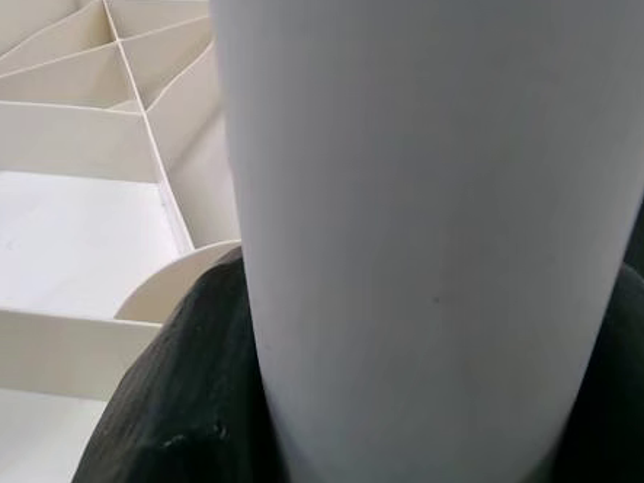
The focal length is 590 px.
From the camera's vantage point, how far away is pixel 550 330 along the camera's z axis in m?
0.05

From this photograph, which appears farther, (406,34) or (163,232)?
(163,232)

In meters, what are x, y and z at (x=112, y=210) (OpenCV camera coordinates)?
(-0.091, -0.014, 0.258)

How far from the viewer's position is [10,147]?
0.29 m

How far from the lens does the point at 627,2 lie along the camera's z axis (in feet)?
0.14

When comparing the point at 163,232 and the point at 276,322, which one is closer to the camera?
the point at 276,322

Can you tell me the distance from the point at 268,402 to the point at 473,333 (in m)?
0.02

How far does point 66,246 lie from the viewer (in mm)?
236

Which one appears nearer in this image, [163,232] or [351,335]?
[351,335]

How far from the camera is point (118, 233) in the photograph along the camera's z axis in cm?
24.1

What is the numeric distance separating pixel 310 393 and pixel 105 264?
0.601 feet

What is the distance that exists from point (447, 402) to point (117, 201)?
9.33 inches

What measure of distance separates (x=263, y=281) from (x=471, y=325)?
20 millimetres

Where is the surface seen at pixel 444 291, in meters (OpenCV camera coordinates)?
(0.011, 0.004, 0.051)

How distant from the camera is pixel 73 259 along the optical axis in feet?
0.74

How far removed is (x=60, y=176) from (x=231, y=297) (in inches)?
9.71

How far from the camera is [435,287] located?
0.167ft

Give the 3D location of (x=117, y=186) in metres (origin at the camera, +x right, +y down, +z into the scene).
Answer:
(-0.095, -0.026, 0.276)

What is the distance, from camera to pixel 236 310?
0.219ft

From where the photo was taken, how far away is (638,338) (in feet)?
0.20
